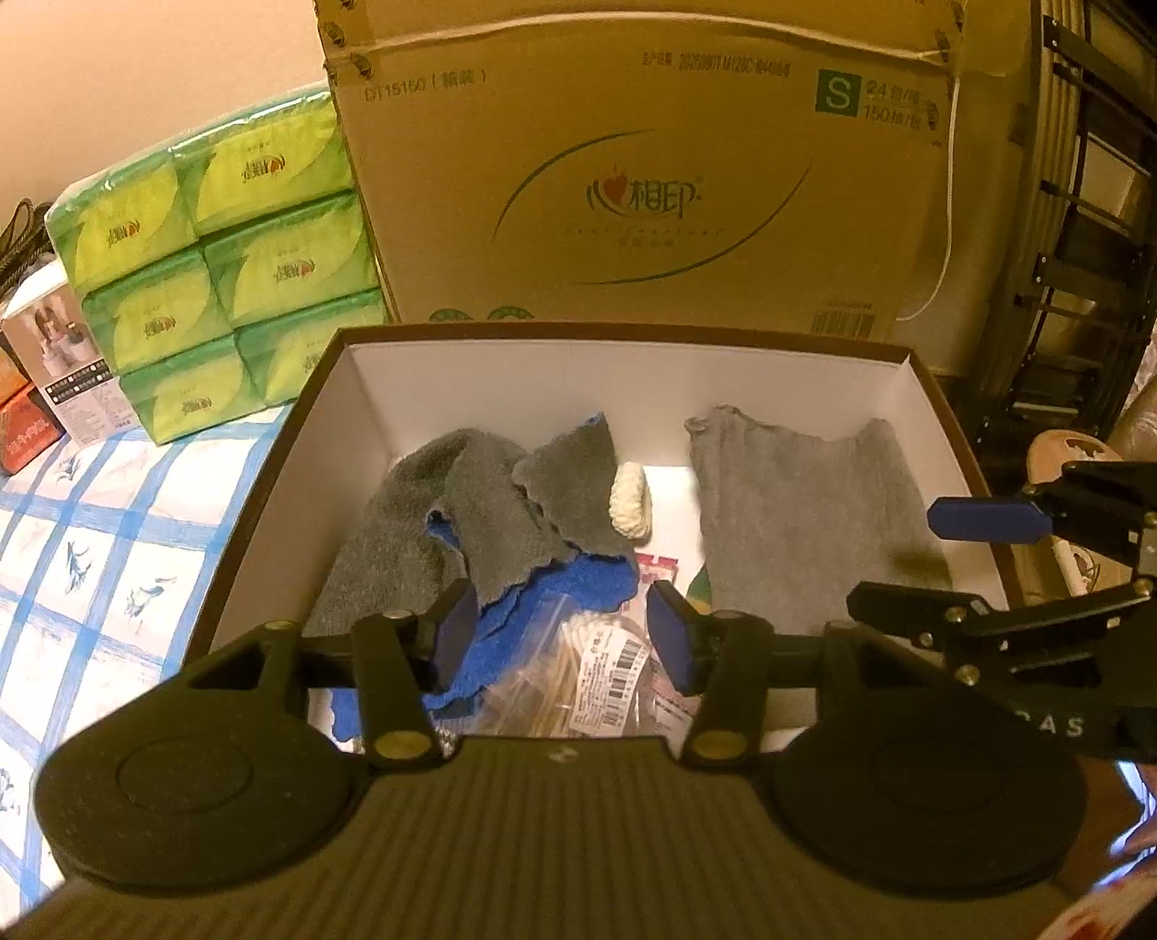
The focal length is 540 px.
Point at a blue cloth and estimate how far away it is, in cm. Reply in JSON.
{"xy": [581, 587], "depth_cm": 27.9}
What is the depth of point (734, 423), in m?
0.309
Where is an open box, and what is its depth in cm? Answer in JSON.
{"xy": [931, 395], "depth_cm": 24.6}
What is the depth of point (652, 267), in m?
0.348
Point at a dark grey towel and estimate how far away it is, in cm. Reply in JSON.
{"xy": [447, 498], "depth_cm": 30.1}
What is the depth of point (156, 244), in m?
0.298
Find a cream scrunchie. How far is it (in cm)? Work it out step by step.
Pixel: (628, 498)
Edge pixels: (630, 461), (630, 541)
Size in the image = 541 - 461 = 80 px
Physical size ≈ 4.8 cm
Distance from the camera = focal length × physical size / size in the image = 540 × 4.8 / 80 = 32.4 cm
